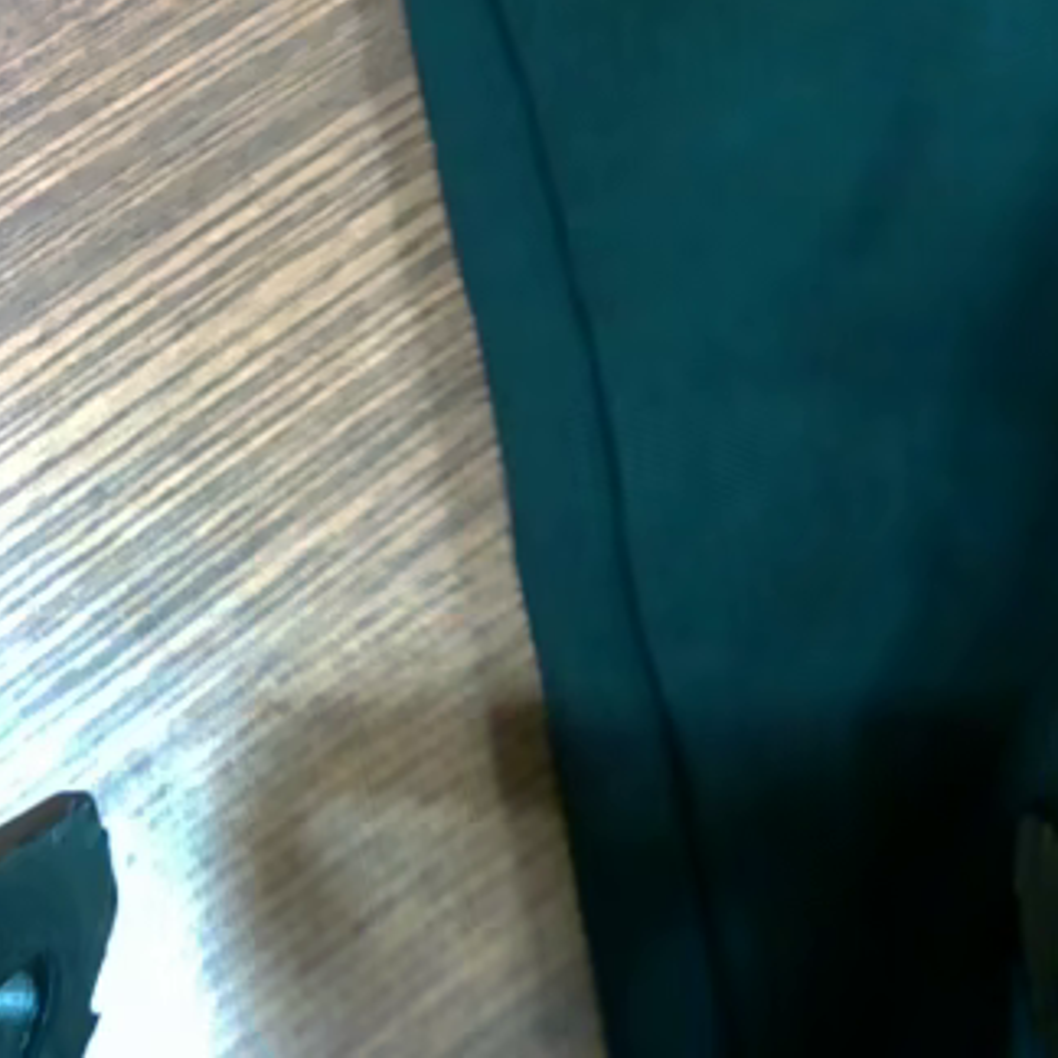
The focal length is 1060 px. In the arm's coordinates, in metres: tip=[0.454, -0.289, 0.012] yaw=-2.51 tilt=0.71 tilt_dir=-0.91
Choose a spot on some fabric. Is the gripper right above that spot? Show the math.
Fabric: pixel (1030, 207)
Spot straight below the gripper: (565, 831)
Error right in the image ≈ 0.057 m
Error up in the image ≈ 0.074 m
Image right, in the arm's axes = (cos(yaw), sin(yaw)) = (cos(-2.51), sin(-2.51)) = (-0.807, -0.590)
Image up, in the arm's axes = (-sin(yaw), cos(yaw)) = (0.590, -0.807)
Move = error right × image right + error up × image up = 0.057 × (-0.807, -0.590) + 0.074 × (0.590, -0.807) = (-0.002, -0.093) m
Goal = tip + move = (0.454, -0.289) + (-0.002, -0.093) = (0.452, -0.382) m
Distance to move = √((-0.002)² + (-0.093)²) = 0.093 m
Lined up (within 0.02 m)? 0.093 ≥ 0.02, so no
